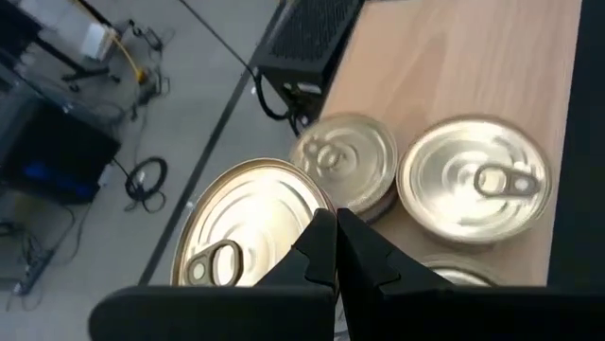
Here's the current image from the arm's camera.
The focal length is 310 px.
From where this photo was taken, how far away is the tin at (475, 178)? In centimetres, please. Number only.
18.2

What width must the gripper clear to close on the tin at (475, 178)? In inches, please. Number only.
3.2

